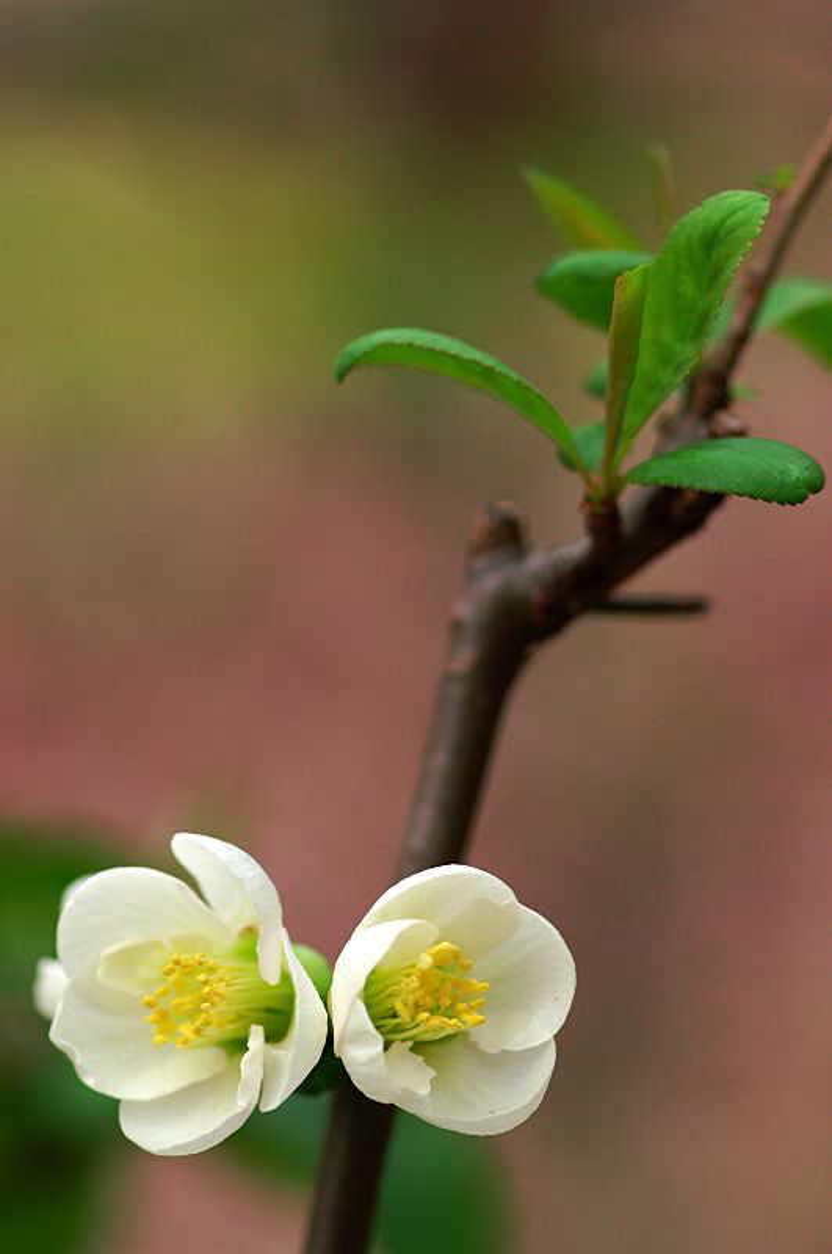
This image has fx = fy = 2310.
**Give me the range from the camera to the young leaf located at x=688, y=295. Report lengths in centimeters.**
30.3 centimeters from the camera.

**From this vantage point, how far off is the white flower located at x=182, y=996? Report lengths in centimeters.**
Roughly 30.6 centimeters.

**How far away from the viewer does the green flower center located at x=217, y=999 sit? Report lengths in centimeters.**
30.1 centimeters from the camera.

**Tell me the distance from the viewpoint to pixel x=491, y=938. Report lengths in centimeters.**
It's roughly 29.3 centimeters from the lens.

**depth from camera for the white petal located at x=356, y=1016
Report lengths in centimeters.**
27.6 centimeters.

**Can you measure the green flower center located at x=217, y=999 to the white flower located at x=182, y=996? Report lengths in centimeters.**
Around 0.7 centimeters.

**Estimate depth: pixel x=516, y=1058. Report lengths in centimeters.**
Estimated at 29.0 centimeters.

